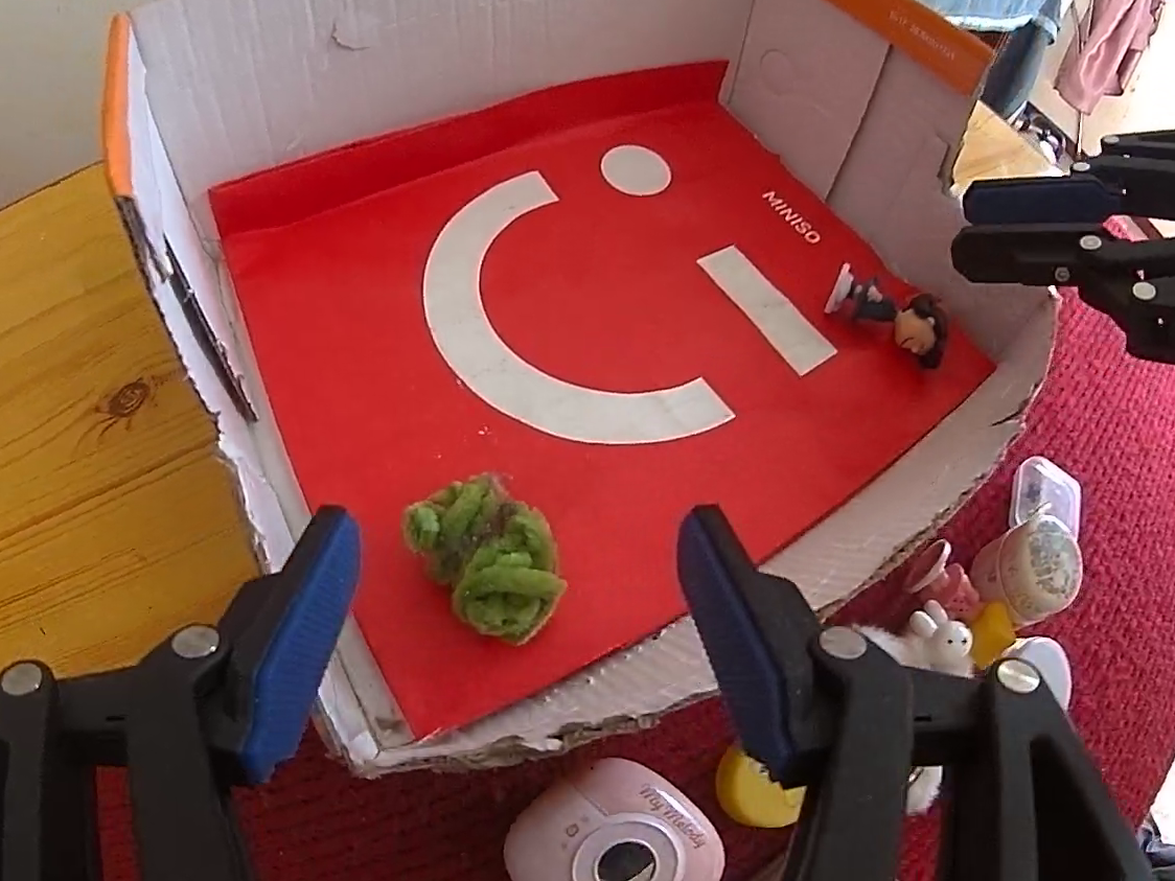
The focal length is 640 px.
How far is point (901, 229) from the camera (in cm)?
25.1
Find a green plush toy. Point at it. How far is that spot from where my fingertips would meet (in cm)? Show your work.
Where the fingertips would meet: at (516, 521), depth ≈ 13.1 cm
Green plush toy: at (478, 541), depth ≈ 15.0 cm
Forward = object depth − fingertip depth = 15.0 − 13.1 = 1.9 cm
Right of the fingertips ≈ -0.9 cm
Down from the fingertips ≈ 1.0 cm
Total distance = √(forward² + right² + down²) = √(1.9² + (-0.9)² + 1.0²) = 2.3 cm
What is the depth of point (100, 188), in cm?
27.2
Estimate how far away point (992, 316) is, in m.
0.216
